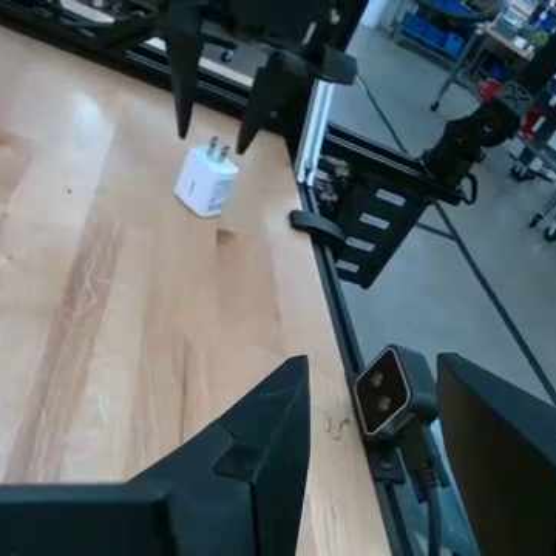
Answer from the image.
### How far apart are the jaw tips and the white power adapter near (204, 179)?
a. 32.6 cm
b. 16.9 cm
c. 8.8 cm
a.

